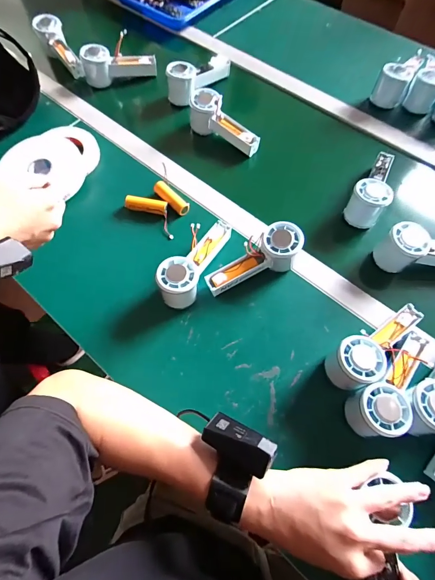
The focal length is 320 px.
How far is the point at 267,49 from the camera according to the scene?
85.4 centimetres

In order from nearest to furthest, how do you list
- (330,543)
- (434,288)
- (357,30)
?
(330,543), (434,288), (357,30)

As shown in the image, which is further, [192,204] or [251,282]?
[192,204]

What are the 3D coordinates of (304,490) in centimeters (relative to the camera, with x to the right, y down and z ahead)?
(8.2, 18.9, 30.5)

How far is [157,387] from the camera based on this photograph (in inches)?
17.61

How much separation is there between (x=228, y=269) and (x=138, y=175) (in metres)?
0.275

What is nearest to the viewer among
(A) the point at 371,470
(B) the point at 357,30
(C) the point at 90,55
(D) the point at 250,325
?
(A) the point at 371,470

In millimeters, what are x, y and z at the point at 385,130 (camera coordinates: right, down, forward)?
(341, -324, 658)

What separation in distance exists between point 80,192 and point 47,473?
0.451 m

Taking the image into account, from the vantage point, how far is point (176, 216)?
552 millimetres

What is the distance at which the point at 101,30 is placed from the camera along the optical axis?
3.377 ft

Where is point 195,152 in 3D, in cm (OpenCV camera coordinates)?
(-4.8, -30.1, 71.0)

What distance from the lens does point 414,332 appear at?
0.439 metres

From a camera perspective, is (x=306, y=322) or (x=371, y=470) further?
(x=306, y=322)

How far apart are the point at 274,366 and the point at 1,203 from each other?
381 millimetres

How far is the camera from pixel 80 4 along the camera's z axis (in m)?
1.000

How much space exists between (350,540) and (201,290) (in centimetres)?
33.1

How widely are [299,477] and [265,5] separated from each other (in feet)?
3.384

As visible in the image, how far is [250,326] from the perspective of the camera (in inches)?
18.55

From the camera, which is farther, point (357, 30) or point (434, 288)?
point (357, 30)

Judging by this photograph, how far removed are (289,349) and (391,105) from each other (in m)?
0.564

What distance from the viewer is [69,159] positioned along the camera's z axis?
0.582 m

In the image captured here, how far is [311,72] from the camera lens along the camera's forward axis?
83.3 centimetres
